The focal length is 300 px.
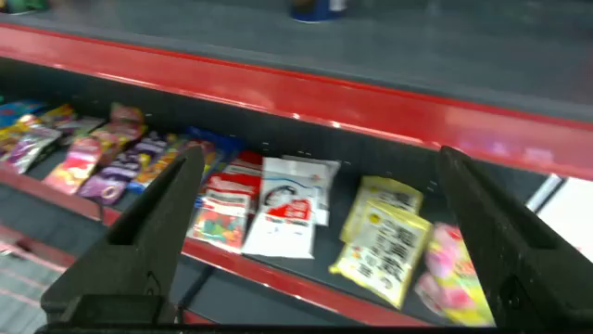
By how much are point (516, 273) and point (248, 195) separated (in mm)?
598

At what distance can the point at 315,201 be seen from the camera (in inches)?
25.05

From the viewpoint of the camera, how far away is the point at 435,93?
24.1 centimetres

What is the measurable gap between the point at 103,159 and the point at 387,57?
2.544ft

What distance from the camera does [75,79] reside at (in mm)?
898

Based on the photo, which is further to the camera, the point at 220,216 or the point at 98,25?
the point at 220,216

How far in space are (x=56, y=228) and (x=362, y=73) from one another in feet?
4.309

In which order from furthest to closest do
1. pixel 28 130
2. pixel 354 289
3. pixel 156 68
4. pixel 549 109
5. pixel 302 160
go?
pixel 28 130 > pixel 302 160 > pixel 354 289 > pixel 156 68 > pixel 549 109

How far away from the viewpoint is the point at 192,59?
0.980ft

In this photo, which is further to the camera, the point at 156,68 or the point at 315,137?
the point at 315,137

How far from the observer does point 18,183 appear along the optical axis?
79.2 cm

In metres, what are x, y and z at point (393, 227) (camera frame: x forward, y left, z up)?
(0.617, -0.193, -0.123)

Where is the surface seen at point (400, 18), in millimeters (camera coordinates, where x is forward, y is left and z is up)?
(375, -127, 182)

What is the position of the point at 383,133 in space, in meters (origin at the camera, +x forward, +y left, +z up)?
(0.258, -0.072, 0.028)

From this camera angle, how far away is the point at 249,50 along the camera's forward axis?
0.290 meters

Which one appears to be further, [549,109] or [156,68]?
[156,68]

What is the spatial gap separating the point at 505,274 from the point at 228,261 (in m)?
0.590

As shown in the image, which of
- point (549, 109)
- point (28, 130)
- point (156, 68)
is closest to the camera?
point (549, 109)

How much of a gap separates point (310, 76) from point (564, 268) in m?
0.225

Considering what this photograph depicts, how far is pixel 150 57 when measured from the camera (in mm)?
316

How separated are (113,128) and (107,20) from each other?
57.8cm

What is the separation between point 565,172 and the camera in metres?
0.228

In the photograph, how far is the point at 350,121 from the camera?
0.873ft
